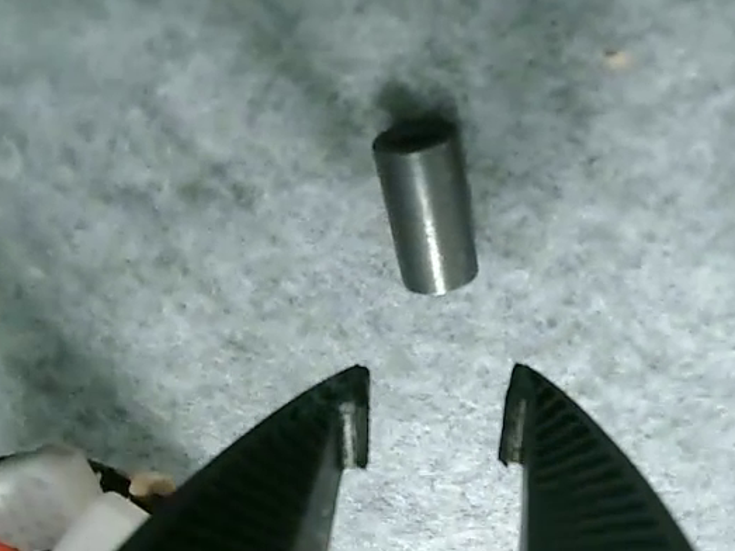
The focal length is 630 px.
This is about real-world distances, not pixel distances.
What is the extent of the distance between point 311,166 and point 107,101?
50 mm

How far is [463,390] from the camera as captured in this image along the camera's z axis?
0.563 ft

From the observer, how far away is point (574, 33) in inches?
4.68

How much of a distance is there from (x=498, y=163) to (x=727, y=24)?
50mm

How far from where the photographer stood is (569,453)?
0.332 feet

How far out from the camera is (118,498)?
215 mm

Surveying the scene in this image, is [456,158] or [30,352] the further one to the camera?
[30,352]

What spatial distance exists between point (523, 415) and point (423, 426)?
0.070m

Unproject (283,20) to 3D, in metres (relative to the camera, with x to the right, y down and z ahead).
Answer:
(-0.017, -0.053, 0.133)

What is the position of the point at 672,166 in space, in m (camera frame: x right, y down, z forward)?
(0.063, -0.022, 0.127)

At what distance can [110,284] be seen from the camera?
0.184 m

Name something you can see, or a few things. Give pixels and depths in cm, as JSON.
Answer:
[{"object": "short dark sleeve", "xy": [426, 205], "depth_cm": 13.0}]

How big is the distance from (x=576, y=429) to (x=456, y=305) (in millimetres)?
56

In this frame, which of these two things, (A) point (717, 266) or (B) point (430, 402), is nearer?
(A) point (717, 266)

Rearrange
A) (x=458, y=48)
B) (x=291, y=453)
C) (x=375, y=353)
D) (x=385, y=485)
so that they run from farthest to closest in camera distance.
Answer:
1. (x=385, y=485)
2. (x=375, y=353)
3. (x=458, y=48)
4. (x=291, y=453)

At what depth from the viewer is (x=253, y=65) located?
0.139m

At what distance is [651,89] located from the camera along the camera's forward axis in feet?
0.394

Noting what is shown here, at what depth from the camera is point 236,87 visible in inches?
5.64
